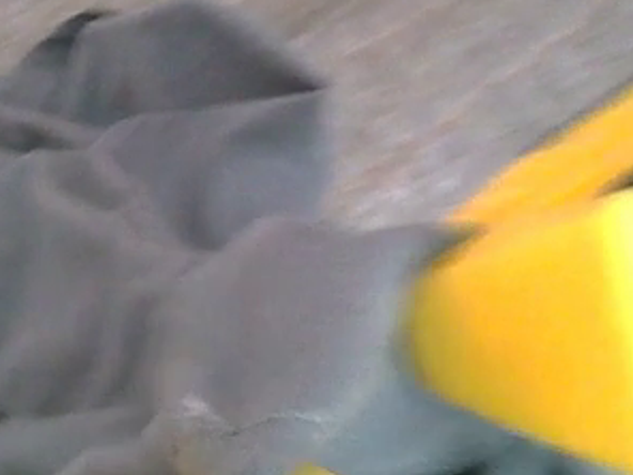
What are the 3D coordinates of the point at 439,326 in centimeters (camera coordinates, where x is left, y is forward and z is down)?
(-1.6, 11.3, 1.1)

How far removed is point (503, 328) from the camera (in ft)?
0.341

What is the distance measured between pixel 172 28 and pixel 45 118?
0.065 m

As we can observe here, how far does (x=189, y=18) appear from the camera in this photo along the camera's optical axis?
34.8 cm

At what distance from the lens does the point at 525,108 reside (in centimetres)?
46.4

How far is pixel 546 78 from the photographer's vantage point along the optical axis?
1.557 feet

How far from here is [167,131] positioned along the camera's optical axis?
0.339 metres

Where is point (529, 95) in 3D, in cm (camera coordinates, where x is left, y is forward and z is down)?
(-11.4, 46.7, -7.7)

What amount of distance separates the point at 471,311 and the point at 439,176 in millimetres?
331

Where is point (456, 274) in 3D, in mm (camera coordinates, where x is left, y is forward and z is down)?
(-17, 109, 5)

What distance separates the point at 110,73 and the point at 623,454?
0.295m

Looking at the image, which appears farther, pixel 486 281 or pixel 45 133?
pixel 45 133

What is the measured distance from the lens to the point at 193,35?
13.68 inches

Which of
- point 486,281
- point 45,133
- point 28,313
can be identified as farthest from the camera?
point 45,133

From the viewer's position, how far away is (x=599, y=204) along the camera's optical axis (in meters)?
0.093

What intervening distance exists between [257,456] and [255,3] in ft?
1.223

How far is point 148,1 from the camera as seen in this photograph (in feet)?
1.327

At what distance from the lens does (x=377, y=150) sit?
425mm

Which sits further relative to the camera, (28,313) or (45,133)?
(45,133)

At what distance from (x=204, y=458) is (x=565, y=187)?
0.195 feet

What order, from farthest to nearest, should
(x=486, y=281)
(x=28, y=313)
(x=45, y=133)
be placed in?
(x=45, y=133) → (x=28, y=313) → (x=486, y=281)
